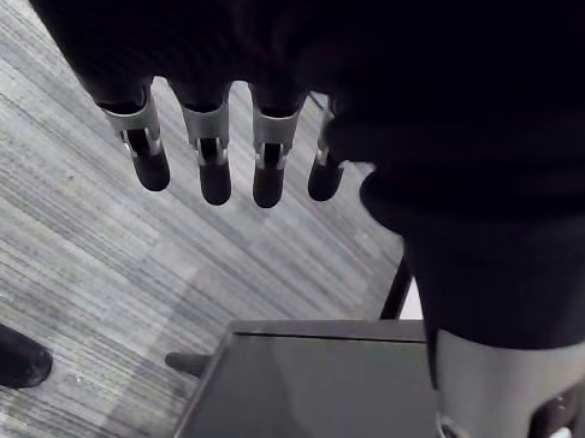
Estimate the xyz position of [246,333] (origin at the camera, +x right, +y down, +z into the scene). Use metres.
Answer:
(-0.052, 0.127, 0.391)

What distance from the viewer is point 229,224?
677mm

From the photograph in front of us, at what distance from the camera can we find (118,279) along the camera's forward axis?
56.1cm

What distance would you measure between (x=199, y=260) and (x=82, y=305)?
191 millimetres

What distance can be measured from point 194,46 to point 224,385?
0.354 meters

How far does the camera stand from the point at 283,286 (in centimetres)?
72.1

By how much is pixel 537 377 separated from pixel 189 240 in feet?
2.010

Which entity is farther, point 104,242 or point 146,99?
point 104,242

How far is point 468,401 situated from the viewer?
0.071m

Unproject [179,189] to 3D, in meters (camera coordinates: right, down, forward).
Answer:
(-0.199, -0.051, 0.639)

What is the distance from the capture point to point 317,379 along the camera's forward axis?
0.261 metres

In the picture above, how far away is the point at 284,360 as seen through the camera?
0.306 metres

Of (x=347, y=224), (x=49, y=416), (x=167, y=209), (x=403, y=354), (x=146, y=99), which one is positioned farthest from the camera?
(x=347, y=224)

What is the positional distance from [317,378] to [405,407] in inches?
3.19

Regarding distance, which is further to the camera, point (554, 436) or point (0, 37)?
point (0, 37)

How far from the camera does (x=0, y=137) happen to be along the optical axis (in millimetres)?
517

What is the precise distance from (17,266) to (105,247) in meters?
0.114

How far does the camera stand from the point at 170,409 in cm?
56.8

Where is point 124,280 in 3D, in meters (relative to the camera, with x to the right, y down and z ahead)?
(-0.269, 0.099, 0.566)

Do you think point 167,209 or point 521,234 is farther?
point 167,209

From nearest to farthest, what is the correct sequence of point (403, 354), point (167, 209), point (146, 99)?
point (146, 99) < point (403, 354) < point (167, 209)

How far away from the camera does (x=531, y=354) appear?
0.201 feet

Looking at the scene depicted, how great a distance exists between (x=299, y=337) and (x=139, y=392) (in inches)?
14.96
